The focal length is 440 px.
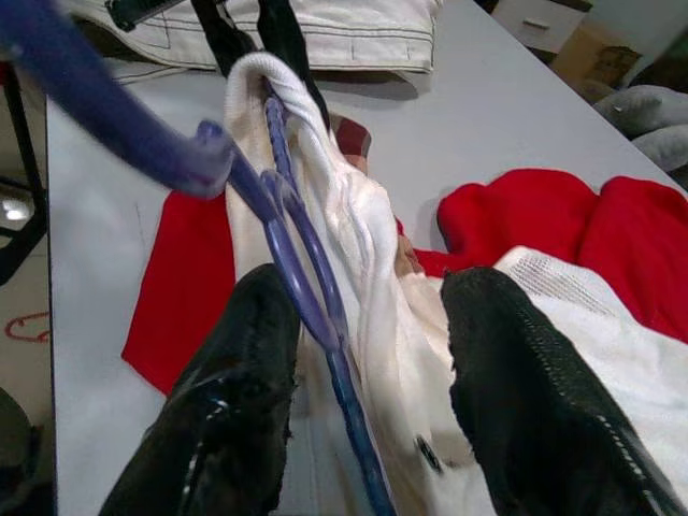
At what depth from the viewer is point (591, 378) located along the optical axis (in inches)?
2.44

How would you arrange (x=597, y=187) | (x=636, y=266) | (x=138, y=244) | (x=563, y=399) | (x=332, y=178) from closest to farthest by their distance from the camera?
(x=563, y=399) < (x=332, y=178) < (x=138, y=244) < (x=636, y=266) < (x=597, y=187)

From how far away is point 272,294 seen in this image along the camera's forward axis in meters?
0.080

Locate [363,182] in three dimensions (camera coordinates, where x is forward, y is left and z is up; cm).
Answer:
(16.3, -0.7, 2.7)

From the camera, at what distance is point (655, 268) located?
37.2cm

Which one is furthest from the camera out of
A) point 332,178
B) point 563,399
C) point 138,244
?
point 138,244

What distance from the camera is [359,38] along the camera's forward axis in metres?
0.410

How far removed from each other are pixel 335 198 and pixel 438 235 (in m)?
0.184

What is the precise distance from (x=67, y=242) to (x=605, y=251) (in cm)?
39.1

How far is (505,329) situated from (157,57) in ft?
1.191

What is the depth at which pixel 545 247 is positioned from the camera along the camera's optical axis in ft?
1.106

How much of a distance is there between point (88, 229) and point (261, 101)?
12.9 centimetres

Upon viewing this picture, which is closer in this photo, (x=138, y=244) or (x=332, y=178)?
(x=332, y=178)

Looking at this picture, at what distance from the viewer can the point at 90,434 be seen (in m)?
0.170

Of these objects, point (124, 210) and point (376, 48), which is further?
point (376, 48)

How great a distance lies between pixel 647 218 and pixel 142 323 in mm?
453

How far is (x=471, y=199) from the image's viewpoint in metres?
0.354

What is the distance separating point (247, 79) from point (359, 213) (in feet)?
0.229

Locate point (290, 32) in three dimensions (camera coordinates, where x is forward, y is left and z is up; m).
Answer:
(0.181, 0.022, 0.093)

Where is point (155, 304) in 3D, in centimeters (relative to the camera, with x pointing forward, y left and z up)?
(21.0, 9.2, -2.5)

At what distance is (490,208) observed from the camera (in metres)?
0.346

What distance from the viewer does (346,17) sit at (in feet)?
1.330

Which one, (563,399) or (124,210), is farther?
(124,210)
